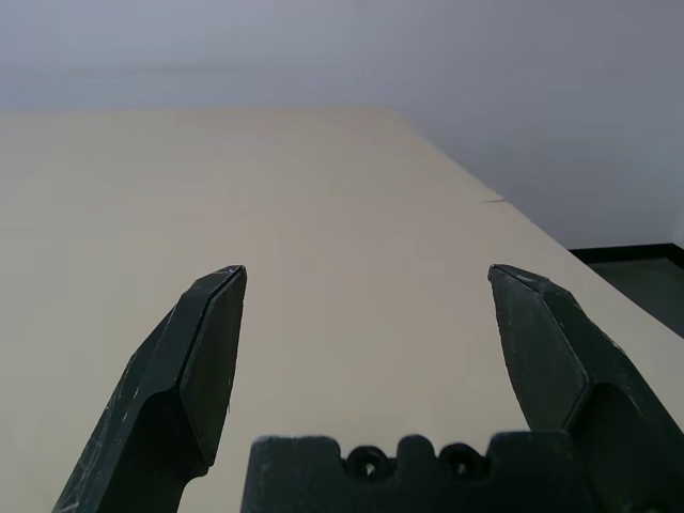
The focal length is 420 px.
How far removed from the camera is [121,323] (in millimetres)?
297

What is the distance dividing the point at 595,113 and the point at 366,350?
41.61 inches

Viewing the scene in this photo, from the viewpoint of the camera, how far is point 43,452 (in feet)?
0.685

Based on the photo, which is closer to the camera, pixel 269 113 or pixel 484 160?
pixel 269 113

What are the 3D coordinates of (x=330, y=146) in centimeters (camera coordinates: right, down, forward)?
(-0.7, -17.4, 67.0)

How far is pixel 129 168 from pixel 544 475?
0.629 meters

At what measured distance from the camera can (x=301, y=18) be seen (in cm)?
79.5

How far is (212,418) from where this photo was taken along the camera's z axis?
9.2 centimetres

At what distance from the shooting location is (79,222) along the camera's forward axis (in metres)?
0.445

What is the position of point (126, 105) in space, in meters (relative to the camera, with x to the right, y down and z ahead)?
(-0.407, -0.296, 0.818)

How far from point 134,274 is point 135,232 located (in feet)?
0.279

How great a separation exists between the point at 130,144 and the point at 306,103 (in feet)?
1.192

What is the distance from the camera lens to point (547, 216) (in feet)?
3.812

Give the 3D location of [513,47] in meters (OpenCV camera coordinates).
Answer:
(0.384, -0.452, 0.902)

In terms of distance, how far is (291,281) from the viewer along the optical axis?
34.6cm

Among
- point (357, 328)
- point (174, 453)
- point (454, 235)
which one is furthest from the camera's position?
point (454, 235)

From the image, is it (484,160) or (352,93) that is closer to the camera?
(352,93)

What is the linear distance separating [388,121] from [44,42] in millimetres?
627

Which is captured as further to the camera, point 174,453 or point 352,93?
point 352,93

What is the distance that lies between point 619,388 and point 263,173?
1.773 feet

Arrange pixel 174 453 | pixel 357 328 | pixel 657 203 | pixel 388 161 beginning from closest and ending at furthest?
pixel 174 453
pixel 357 328
pixel 388 161
pixel 657 203

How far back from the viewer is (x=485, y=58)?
0.902 meters

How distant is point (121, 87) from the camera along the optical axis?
79.0cm
